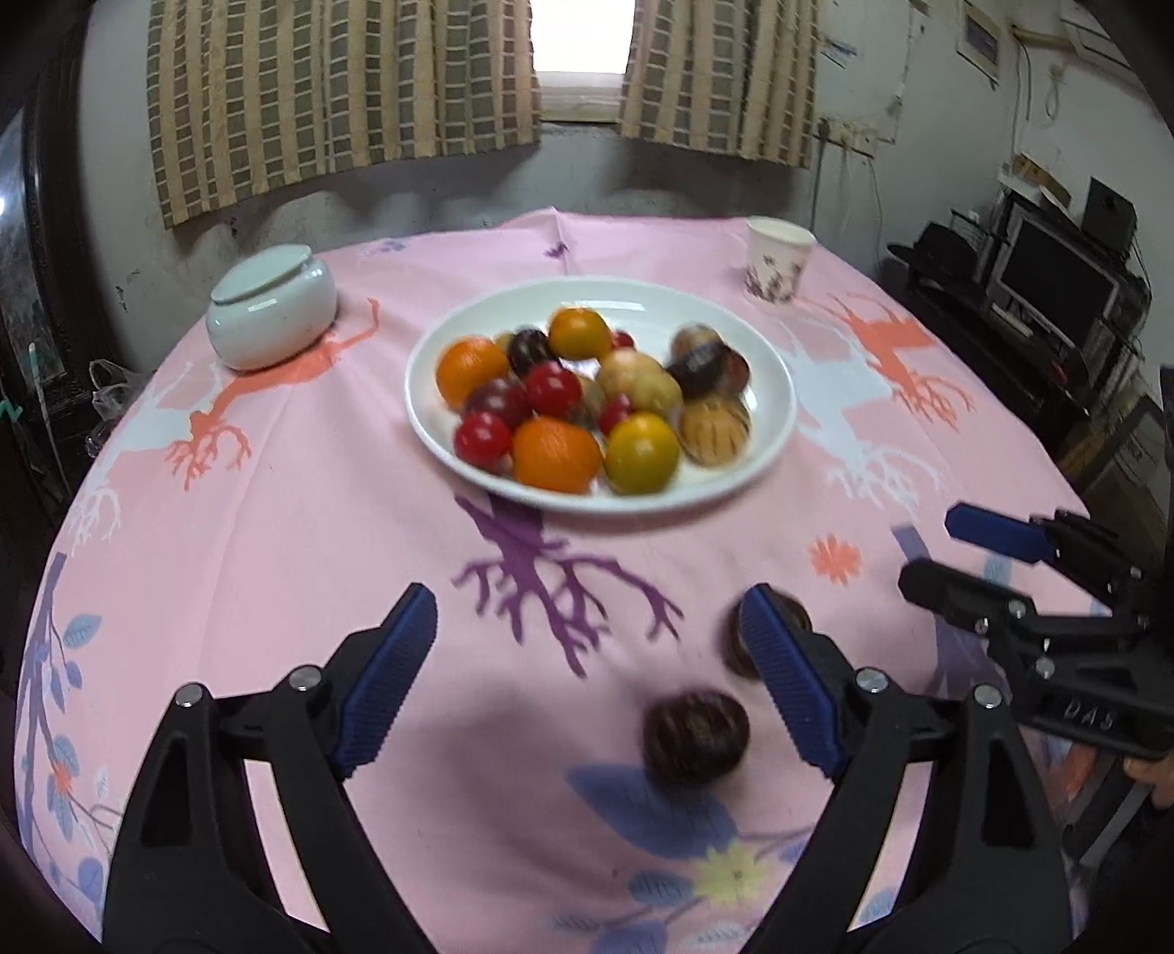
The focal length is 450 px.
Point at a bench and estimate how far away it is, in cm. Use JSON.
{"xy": [294, 514], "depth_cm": 22.1}
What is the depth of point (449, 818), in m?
0.130
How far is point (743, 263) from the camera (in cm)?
48.1
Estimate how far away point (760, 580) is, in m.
0.212
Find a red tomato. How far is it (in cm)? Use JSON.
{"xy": [483, 439], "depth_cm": 21.1}
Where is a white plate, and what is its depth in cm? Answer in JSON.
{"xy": [661, 507], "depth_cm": 19.9}
